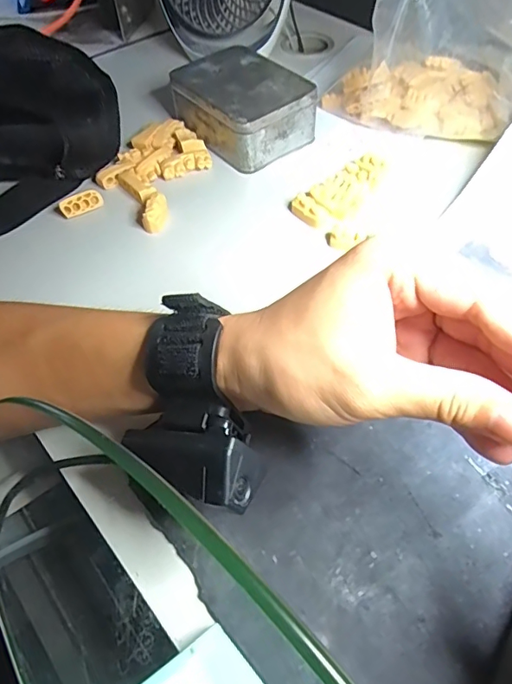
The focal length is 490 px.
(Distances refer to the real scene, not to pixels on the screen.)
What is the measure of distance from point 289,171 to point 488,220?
18.9cm

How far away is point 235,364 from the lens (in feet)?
0.690

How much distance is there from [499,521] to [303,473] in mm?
108

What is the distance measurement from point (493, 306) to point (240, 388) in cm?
23.7

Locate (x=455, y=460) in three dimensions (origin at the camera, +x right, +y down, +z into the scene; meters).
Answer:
(0.116, 0.069, 0.287)

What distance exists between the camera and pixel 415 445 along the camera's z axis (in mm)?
292

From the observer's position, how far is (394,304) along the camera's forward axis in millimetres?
192

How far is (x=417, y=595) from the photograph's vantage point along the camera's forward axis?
247 millimetres

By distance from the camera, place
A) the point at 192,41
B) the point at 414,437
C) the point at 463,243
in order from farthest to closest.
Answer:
the point at 192,41, the point at 463,243, the point at 414,437

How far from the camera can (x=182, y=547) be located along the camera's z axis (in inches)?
10.38

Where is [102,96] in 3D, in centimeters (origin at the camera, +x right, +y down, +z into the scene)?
(-14.1, -22.4, 45.0)

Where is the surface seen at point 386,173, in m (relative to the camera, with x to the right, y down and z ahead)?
(0.116, -0.150, 0.438)

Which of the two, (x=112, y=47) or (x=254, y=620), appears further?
(x=112, y=47)

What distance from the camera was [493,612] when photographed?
241 millimetres

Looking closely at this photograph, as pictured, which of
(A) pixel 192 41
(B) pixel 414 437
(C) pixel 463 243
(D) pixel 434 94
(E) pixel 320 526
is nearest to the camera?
(E) pixel 320 526

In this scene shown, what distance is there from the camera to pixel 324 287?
19.7cm

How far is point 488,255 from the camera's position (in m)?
0.381

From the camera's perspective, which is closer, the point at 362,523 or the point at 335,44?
the point at 362,523

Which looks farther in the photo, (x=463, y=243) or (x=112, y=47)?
(x=112, y=47)

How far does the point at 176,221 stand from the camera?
0.453m

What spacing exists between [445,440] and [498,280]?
14.6 cm

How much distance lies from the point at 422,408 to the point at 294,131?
0.355 m

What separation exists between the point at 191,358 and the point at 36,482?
8.31 inches
